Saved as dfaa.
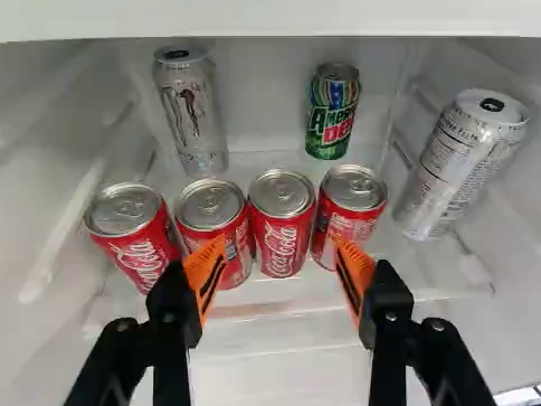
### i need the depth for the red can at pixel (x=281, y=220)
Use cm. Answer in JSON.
{"estimate_cm": 21}

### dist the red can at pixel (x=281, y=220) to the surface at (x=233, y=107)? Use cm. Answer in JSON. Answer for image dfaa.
{"estimate_cm": 24}

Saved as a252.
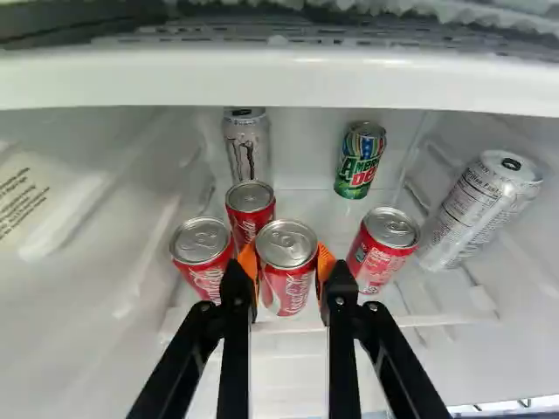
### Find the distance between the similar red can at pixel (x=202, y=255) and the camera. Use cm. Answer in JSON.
{"estimate_cm": 18}

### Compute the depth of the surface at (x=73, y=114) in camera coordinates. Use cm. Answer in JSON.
{"estimate_cm": 13}

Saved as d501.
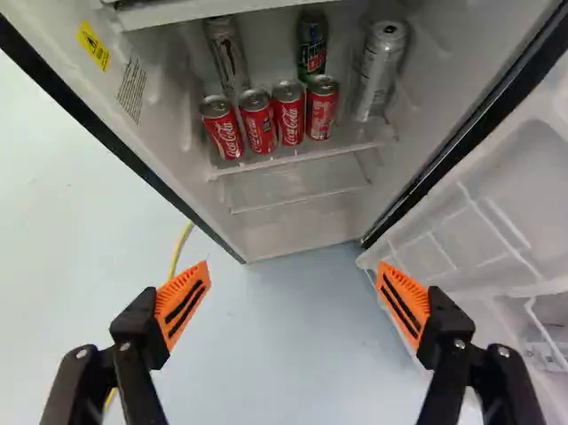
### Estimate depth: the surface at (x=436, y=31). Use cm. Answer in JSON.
{"estimate_cm": 29}

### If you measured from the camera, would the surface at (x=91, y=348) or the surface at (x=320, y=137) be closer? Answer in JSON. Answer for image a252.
{"estimate": "surface at (x=91, y=348)"}

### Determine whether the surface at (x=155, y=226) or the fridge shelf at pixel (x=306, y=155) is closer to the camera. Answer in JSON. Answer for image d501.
{"estimate": "fridge shelf at pixel (x=306, y=155)"}

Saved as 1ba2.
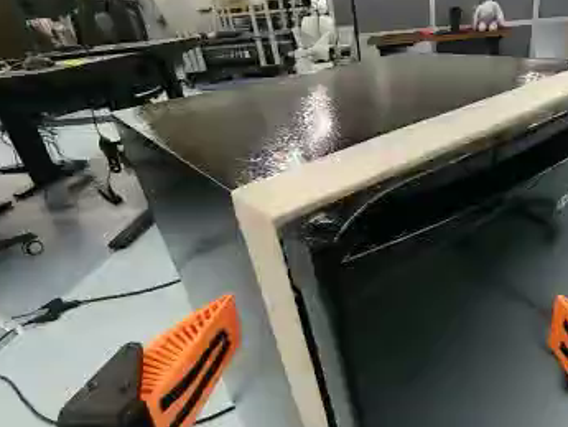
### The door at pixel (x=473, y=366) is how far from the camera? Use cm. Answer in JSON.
{"estimate_cm": 26}

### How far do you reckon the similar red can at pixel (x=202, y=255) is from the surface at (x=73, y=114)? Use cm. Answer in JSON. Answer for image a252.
{"estimate_cm": 13}

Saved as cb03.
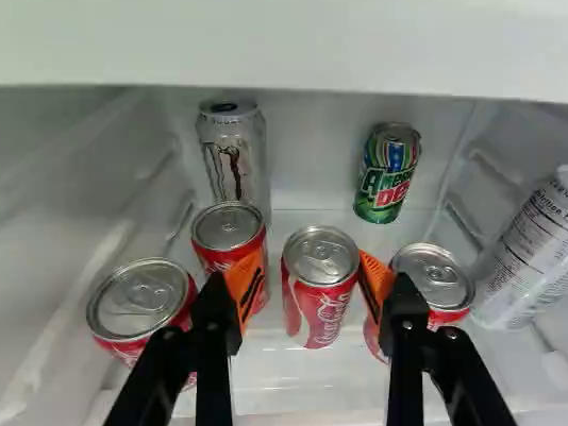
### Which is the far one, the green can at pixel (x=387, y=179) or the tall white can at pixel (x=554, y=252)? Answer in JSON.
{"estimate": "green can"}

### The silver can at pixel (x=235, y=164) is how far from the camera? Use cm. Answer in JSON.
{"estimate_cm": 25}

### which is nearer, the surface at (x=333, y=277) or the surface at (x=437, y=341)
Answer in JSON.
{"estimate": "surface at (x=437, y=341)"}

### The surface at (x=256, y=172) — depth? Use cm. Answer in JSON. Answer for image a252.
{"estimate_cm": 30}

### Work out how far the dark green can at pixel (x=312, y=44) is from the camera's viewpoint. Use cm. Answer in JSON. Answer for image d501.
{"estimate_cm": 43}

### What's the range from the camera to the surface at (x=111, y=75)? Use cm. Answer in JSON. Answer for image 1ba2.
{"estimate_cm": 161}

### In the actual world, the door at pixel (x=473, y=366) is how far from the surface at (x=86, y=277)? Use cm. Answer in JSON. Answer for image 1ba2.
{"estimate_cm": 187}

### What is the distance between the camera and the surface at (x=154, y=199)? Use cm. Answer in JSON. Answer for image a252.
{"estimate_cm": 22}

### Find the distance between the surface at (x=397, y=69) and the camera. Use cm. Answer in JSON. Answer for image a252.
{"estimate_cm": 7}

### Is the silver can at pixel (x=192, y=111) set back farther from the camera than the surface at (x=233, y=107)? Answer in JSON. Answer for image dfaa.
{"estimate": false}

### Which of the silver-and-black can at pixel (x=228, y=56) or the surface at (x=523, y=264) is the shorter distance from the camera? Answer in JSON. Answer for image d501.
{"estimate": "surface at (x=523, y=264)"}

